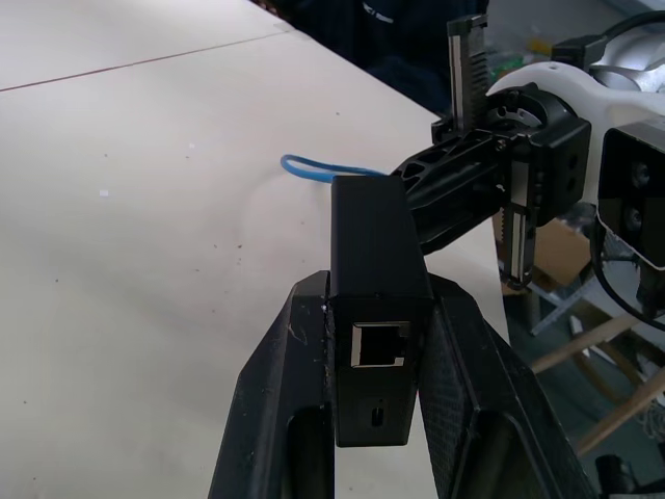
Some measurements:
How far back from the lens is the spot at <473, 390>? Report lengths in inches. Estimated at 2.4 in.
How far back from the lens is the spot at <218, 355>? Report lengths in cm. 19.6 cm or so.
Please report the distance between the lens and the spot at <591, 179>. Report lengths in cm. 15.3 cm from the camera.
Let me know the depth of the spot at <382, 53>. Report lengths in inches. It's roughly 31.8 in from the lens.
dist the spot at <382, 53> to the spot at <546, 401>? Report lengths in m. About 0.857 m, straight-line.
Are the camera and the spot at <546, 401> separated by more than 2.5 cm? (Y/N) Y.
